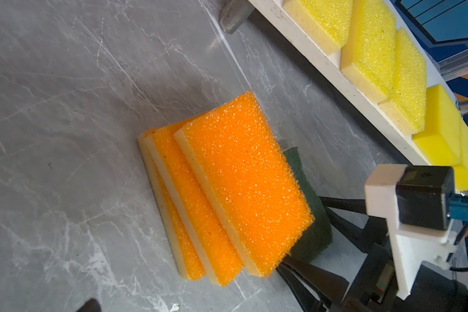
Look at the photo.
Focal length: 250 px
A graduated filter darkens the photo progressively toward its top edge. Which of the orange sponge @ x=191, y=270 or the orange-topped sponge @ x=228, y=144 gets darkened more?
a. the orange sponge b. the orange-topped sponge
b. the orange-topped sponge
If you cropped rows off the bottom of the photo one at a time, which of the orange sponge @ x=191, y=270 or the orange-topped sponge @ x=228, y=144 would disappear first?
a. the orange-topped sponge b. the orange sponge
b. the orange sponge
